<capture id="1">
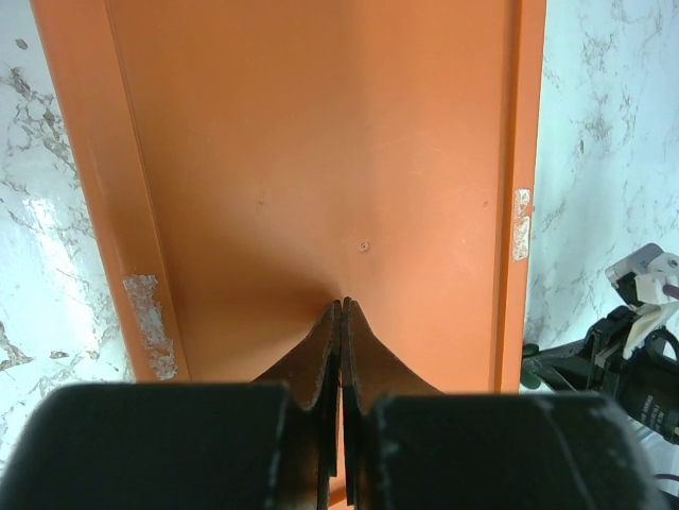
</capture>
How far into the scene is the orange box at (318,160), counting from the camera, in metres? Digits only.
0.135
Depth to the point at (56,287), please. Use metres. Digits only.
0.236
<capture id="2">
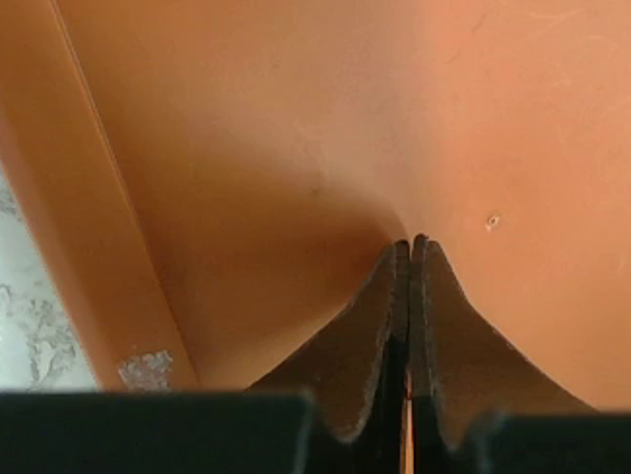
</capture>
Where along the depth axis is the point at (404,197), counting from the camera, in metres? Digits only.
0.149
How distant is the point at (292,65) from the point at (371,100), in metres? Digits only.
0.017
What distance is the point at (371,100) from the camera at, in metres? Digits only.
0.139
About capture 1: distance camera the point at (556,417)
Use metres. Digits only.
0.033
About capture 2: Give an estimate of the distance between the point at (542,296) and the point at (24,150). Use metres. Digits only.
0.112
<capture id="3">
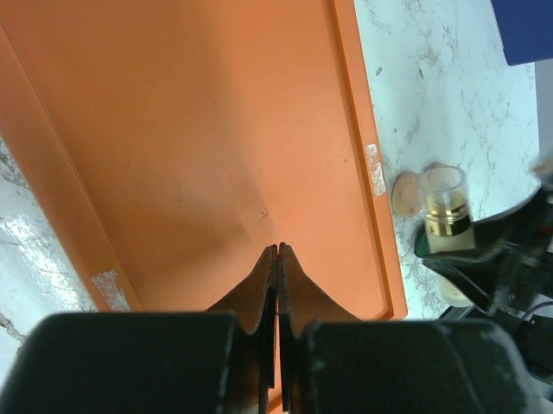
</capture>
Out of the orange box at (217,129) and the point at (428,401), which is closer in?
point at (428,401)
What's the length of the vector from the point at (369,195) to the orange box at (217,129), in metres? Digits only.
0.098
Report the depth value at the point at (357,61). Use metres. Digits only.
0.175
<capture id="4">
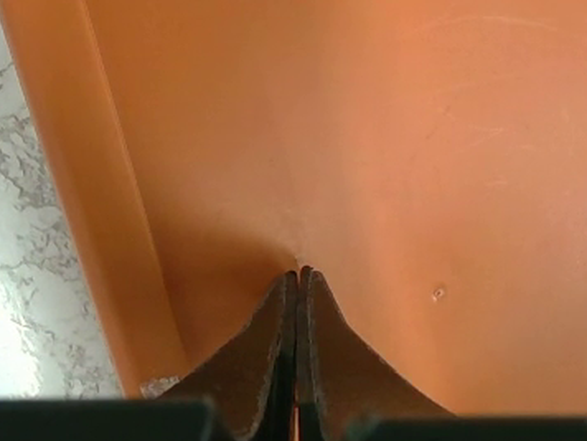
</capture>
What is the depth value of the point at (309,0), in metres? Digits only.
0.138
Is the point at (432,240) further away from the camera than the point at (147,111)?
yes
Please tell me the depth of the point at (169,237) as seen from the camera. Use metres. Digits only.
0.138
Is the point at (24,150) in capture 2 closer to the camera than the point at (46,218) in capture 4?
yes
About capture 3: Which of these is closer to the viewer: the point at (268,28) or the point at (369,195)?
point at (268,28)
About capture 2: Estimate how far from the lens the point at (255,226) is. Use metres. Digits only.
0.138
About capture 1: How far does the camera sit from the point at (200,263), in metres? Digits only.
0.125
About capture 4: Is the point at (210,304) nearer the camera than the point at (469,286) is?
yes
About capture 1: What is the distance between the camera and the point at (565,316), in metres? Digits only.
0.461
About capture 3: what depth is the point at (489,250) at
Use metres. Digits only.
0.281
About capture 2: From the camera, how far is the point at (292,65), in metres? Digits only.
0.130
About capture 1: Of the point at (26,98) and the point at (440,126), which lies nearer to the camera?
point at (440,126)
